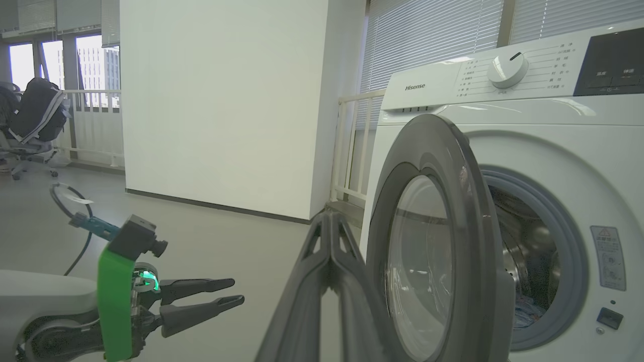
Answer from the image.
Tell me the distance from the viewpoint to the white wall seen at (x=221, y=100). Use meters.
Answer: 1.762
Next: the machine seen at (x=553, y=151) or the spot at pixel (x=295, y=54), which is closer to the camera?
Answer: machine seen at (x=553, y=151)
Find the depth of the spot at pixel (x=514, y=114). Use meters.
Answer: 0.334
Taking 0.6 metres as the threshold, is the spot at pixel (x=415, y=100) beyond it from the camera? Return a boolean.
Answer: False
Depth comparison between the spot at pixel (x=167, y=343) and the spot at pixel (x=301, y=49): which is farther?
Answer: spot at pixel (x=301, y=49)
